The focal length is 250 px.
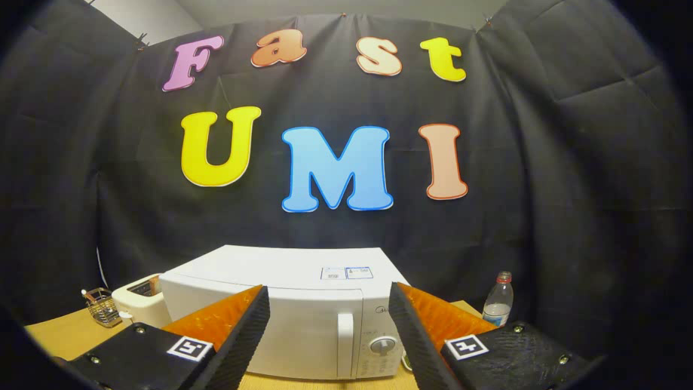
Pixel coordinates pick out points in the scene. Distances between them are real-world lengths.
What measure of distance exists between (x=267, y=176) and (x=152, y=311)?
55.0 cm

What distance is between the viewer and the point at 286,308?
0.901 feet

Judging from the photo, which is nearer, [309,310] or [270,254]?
[309,310]

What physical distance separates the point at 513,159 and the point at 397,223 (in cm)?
49.8

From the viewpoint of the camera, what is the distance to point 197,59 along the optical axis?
2.496ft

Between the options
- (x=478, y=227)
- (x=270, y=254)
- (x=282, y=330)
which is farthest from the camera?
(x=478, y=227)

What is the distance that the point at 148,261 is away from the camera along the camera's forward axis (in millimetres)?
650

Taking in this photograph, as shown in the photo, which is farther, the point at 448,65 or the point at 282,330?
the point at 448,65

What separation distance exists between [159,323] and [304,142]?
0.689 metres

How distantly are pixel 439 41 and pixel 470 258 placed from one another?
1003mm

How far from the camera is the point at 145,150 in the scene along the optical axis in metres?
0.685

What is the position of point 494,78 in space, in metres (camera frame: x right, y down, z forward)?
(0.599, -0.526, 0.748)

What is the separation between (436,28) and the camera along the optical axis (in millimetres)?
829

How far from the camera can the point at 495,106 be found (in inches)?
29.31

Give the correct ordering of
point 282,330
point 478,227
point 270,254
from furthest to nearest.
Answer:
1. point 478,227
2. point 270,254
3. point 282,330

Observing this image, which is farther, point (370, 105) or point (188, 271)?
point (370, 105)

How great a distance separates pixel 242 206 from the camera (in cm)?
72.2

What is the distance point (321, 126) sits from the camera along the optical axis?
0.758m

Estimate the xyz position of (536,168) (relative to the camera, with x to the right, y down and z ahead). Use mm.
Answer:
(631, -95, 635)

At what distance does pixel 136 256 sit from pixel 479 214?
1235 mm

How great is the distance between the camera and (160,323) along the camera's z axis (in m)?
0.315

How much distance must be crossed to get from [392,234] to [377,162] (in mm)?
259

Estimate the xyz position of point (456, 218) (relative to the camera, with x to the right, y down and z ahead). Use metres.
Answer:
(0.355, 0.087, 0.738)
